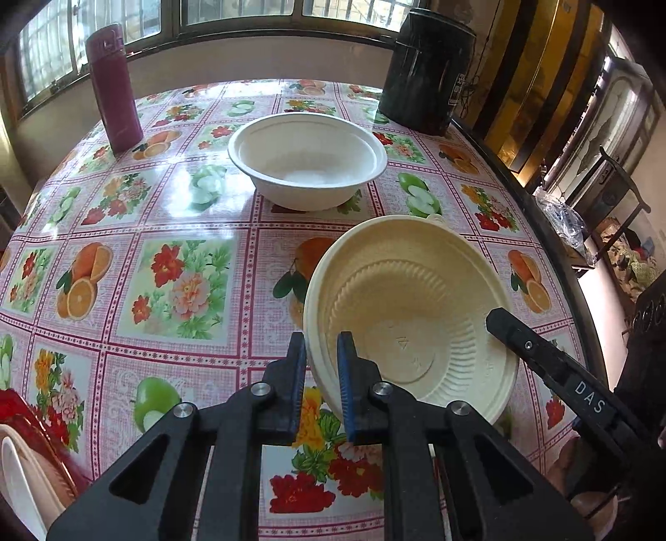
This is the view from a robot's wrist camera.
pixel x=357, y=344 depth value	16 cm
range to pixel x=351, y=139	25 cm
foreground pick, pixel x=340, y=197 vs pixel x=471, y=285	pixel x=471, y=285
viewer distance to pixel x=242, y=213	23 cm
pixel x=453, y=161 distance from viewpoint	36 cm
